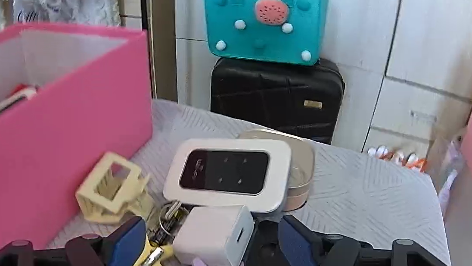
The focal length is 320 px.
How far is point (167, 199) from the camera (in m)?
0.247
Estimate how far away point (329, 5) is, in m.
0.820
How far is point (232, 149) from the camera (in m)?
0.250
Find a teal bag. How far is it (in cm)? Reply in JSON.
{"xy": [269, 20], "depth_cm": 72.5}
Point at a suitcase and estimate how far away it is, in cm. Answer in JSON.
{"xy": [285, 98], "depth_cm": 80.1}
